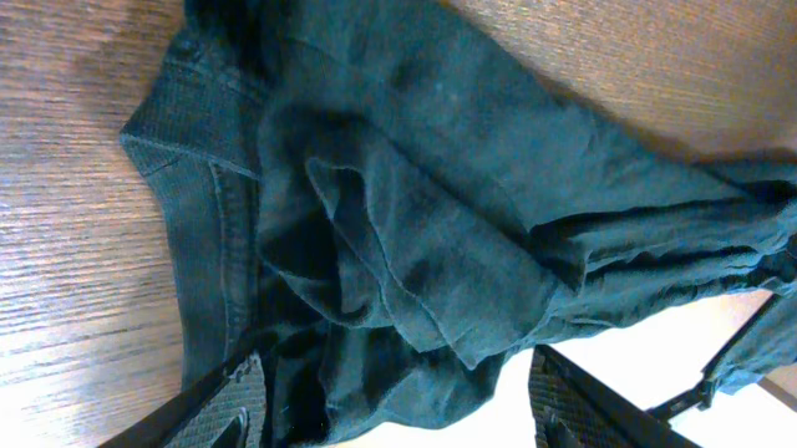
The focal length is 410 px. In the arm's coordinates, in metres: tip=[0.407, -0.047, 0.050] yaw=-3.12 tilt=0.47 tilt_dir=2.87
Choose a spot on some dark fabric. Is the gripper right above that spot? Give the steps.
Dark fabric: at (427, 223)
Going straight down, the gripper lands at: (337, 265)
Gap right in the picture ~ 0.033 m
Gap up in the picture ~ 0.005 m
Picture right, in the arm's axes = (cos(yaw), sin(yaw)) = (cos(-3.12), sin(-3.12)) = (-1.000, -0.022)
Picture up, in the arm's axes = (-sin(yaw), cos(yaw)) = (0.022, -1.000)
Move = gap right * picture right + gap up * picture up = 0.033 * (-1.000, -0.022) + 0.005 * (0.022, -1.000) = (-0.033, -0.006) m
Target = tip + move = (0.407, -0.047) + (-0.033, -0.006) = (0.374, -0.053) m
Length of the move = sqrt((-0.033)**2 + (-0.006)**2) = 0.034 m
Lined up (within 0.02 m)? 0.034 >= 0.02, so no
